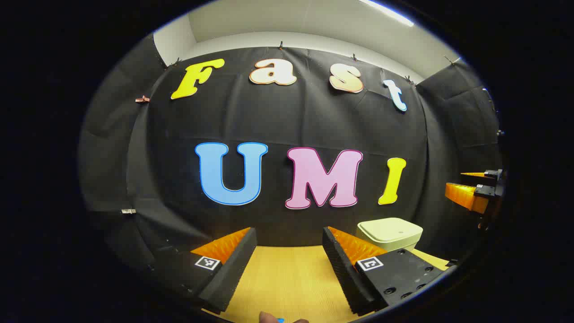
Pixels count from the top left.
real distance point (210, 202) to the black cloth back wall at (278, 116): 54.1 centimetres
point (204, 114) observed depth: 56.6 centimetres
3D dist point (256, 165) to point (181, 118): 50.1 centimetres
